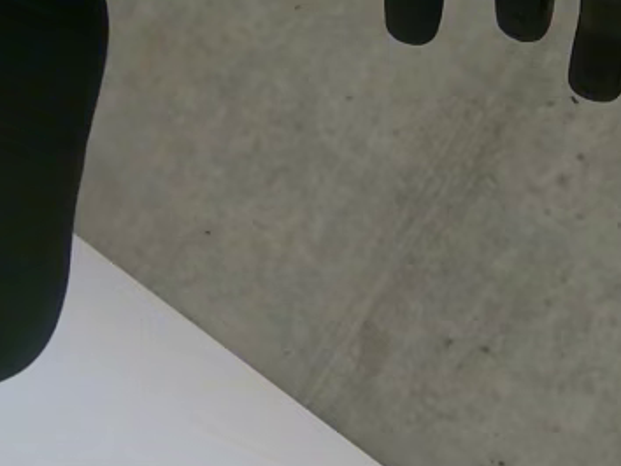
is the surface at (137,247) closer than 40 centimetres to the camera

No

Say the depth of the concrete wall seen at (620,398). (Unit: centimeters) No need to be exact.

Approximately 63 centimetres

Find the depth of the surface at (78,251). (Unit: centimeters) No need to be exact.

Approximately 86 centimetres

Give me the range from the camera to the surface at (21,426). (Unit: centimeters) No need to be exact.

Approximately 48 centimetres

